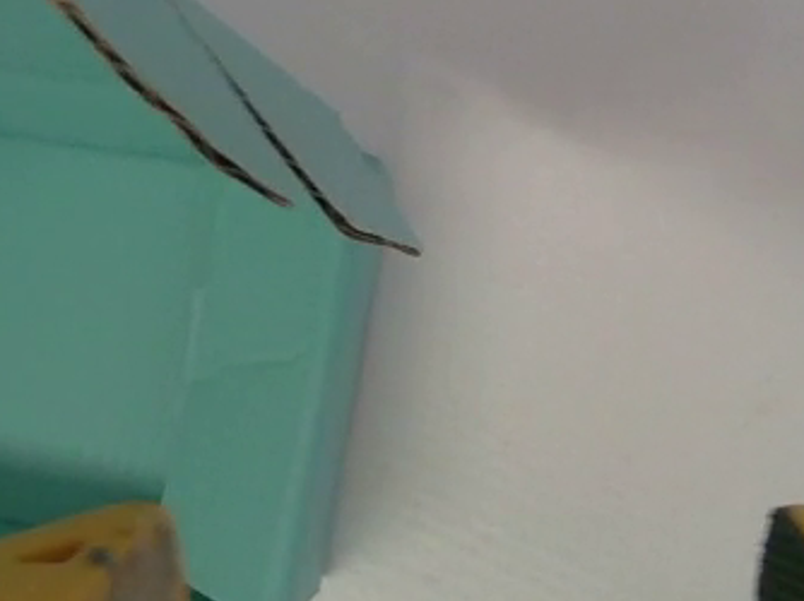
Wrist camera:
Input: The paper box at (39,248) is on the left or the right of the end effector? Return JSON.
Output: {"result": "left"}
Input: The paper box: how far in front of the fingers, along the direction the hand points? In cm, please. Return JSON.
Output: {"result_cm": 14.8}
